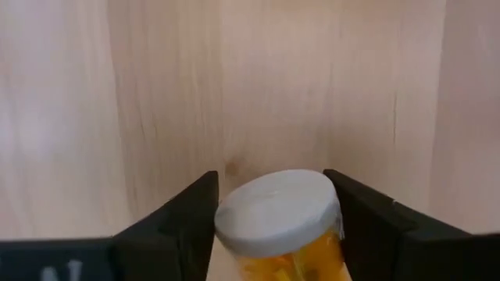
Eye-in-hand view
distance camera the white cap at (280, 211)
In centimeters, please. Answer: 8.4 cm
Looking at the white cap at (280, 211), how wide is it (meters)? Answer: 0.042 m
